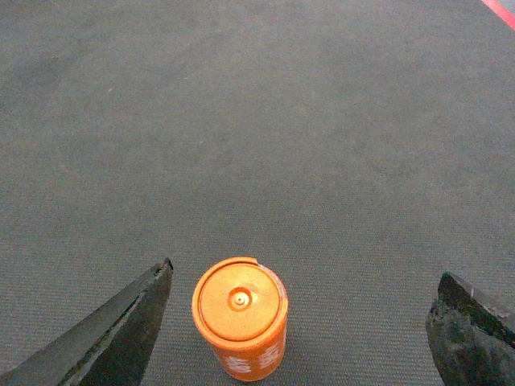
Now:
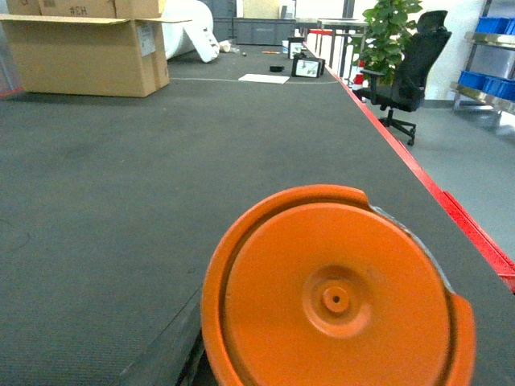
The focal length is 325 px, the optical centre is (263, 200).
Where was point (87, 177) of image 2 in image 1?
[57, 123]
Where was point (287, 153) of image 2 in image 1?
[364, 66]
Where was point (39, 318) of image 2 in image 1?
out of view
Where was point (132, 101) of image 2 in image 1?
out of view
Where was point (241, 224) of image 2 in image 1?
moved
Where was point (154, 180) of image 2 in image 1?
[161, 126]
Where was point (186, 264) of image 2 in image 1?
hidden
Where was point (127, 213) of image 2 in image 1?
[121, 200]
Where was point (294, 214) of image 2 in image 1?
moved
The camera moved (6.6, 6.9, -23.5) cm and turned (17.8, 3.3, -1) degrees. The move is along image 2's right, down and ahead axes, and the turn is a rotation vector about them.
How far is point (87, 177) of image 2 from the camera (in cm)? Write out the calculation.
Match in image 1: (57, 123)
Lens distortion: small
With the camera's turn undone = (57, 123) rotated by (-17.8, -3.3, 1) degrees = (36, 221)
Parallax in x = 36 - 87 = -51 px
Pixels from centre = 36 - 263 = -227 px
Depth = (focal length * move right - pixels from centre * move ahead) / parallax = (325 * 6.6 - (-227) * (-23.5)) / (-51) = (2145 - 5334.5) / (-51) = -3189.5 / (-51) = 62.5 cm
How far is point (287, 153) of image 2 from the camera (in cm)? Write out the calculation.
Match in image 1: (364, 66)
Lens distortion: small
With the camera's turn undone = (364, 66) rotated by (-17.8, -3.3, 1) degrees = (339, 176)
Parallax in x = 339 - 287 = 52 px
Pixels from centre = 339 - 263 = 76 px
Depth = (focal length * move right - pixels from centre * move ahead) / parallax = (325 * 6.6 - 76 * (-23.5)) / 52 = (2145 - (-1786)) / 52 = 3931 / 52 = 75.6 cm
